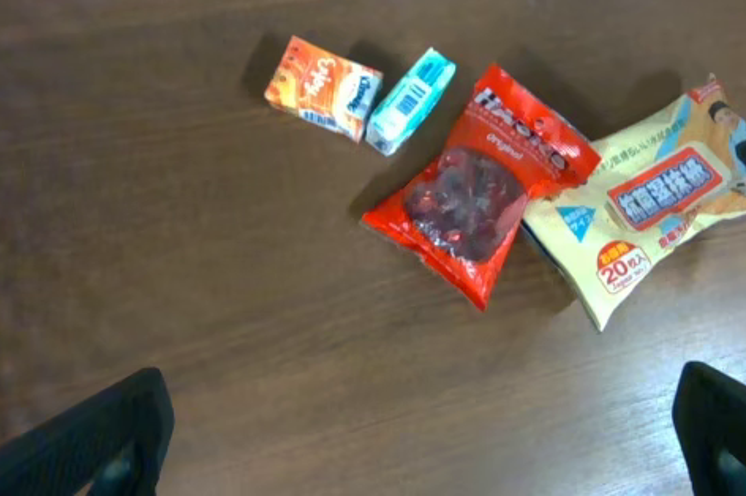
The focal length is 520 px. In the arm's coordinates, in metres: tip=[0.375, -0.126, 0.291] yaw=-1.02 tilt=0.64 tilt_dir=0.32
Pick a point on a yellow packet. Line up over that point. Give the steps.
Yellow packet: at (689, 172)
Where the gripper would land: (356, 320)
Gap right in the image ≈ 0.261 m
Gap up in the image ≈ 0.119 m
Image right, in the arm's axes = (cos(yaw), sin(yaw)) = (cos(-1.02), sin(-1.02)) = (0.523, -0.852)
Image up, in the arm's axes = (-sin(yaw), cos(yaw)) = (0.852, 0.523)
Move = gap right · image right + gap up · image up = 0.261 · (0.523, -0.852) + 0.119 · (0.852, 0.523) = (0.238, -0.160) m
Goal = tip + move = (0.375, -0.126) + (0.238, -0.160) = (0.613, -0.286) m
Distance to move = √(0.238² + (-0.160)²) = 0.287 m
Already lined up (within 0.02 m)? 0.287 ≥ 0.02, so no
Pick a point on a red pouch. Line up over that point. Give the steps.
Red pouch: at (517, 157)
Where the gripper would land: (356, 320)
Gap right in the image ≈ 0.113 m
Gap up in the image ≈ 0.121 m
Image right, in the arm's axes = (cos(yaw), sin(yaw)) = (cos(-1.02), sin(-1.02)) = (0.523, -0.852)
Image up, in the arm's axes = (-sin(yaw), cos(yaw)) = (0.852, 0.523)
Move = gap right · image right + gap up · image up = 0.113 · (0.523, -0.852) + 0.121 · (0.852, 0.523) = (0.162, -0.033) m
Goal = tip + move = (0.375, -0.126) + (0.162, -0.033) = (0.537, -0.159) m
Distance to move = √(0.162² + (-0.033)²) = 0.165 m
Already lined up (within 0.02 m)? 0.165 ≥ 0.02, so no
